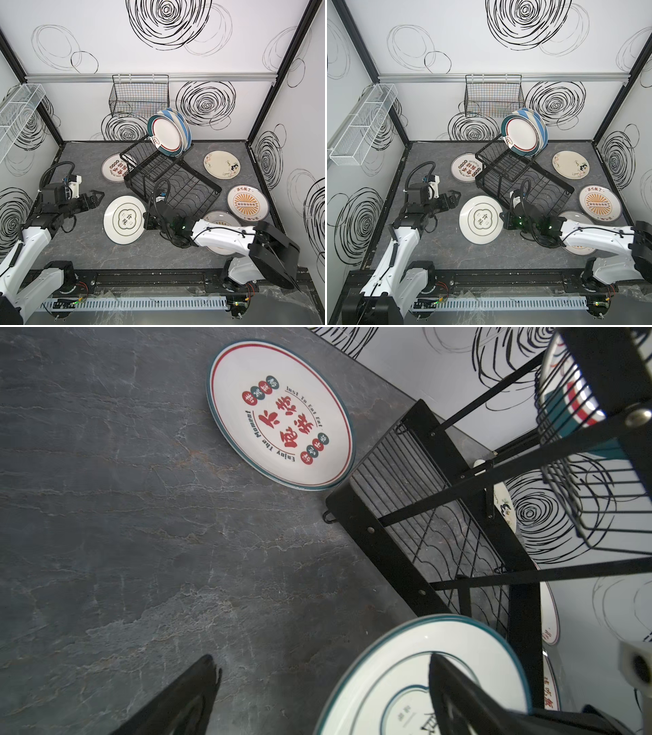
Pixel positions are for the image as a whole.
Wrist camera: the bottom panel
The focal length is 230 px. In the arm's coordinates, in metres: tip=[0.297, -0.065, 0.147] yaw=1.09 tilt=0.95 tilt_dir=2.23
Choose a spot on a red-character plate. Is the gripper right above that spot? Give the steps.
Red-character plate: pixel (278, 415)
Where the gripper would land: (240, 645)
Offset right in the picture ≈ 0.014 m
Offset up in the picture ≈ 0.257 m
Picture right, in the arm's axes = (cos(yaw), sin(yaw)) = (cos(1.09), sin(1.09)) = (0.462, 0.887)
Picture up, in the arm's axes = (-sin(yaw), cos(yaw)) = (-0.887, 0.462)
Move = offset right × picture right + offset up × picture up = 0.014 × (0.462, 0.887) + 0.257 × (-0.887, 0.462) = (-0.221, 0.131) m
New position = tip + move = (0.297, -0.065) + (-0.221, 0.131) = (0.076, 0.066) m
Distance to move = √((-0.221)² + 0.131²) = 0.257 m
Lined up (within 0.02 m)? 0.257 ≥ 0.02, so no
